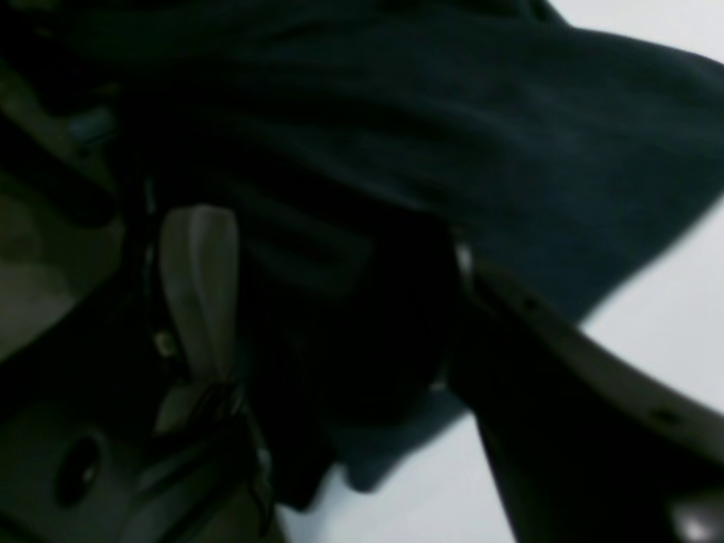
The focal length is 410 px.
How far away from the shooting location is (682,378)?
0.545 ft

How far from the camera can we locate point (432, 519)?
14.6cm

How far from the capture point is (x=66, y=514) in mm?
57

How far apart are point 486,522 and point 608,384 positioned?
0.374 ft

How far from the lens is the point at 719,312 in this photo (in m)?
0.172

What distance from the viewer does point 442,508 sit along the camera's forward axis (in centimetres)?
14.7

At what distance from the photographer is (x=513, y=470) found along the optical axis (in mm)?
78

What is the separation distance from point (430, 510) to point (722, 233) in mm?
157

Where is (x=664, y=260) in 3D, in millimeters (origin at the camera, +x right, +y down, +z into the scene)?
(113, -4, 167)

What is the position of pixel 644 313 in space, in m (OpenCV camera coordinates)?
(0.106, 0.016, 0.169)

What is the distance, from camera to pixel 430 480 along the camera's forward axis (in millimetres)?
147

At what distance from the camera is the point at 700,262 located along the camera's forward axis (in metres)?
0.175

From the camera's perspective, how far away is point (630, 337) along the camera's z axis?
0.167 meters

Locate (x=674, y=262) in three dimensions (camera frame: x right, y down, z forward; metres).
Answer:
(0.118, -0.004, 0.170)
